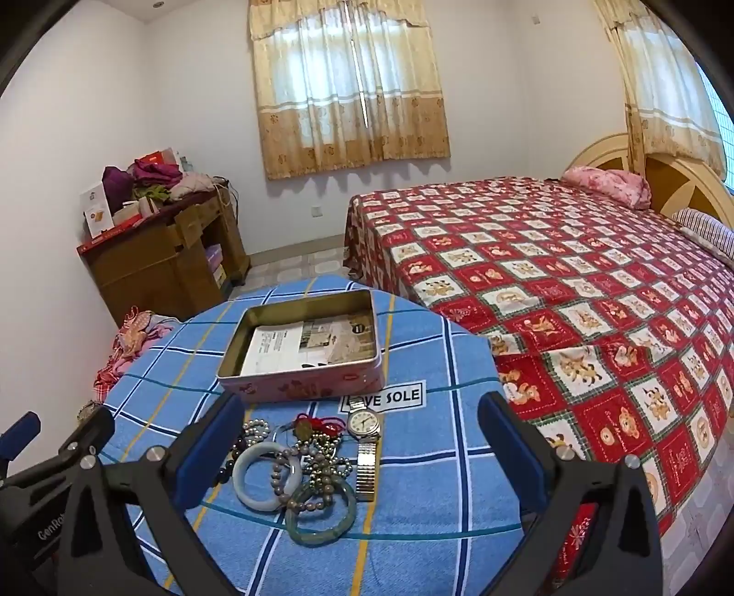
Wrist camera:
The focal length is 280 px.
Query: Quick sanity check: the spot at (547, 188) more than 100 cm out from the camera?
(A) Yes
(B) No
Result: (A) Yes
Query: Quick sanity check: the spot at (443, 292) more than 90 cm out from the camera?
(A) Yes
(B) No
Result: (B) No
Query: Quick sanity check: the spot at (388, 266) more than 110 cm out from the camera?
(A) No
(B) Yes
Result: (A) No
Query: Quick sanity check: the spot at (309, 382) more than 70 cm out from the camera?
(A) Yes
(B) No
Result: (B) No
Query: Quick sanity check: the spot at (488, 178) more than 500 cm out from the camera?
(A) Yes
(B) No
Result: (B) No
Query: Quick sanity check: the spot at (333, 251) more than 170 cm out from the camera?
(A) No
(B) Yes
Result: (B) Yes
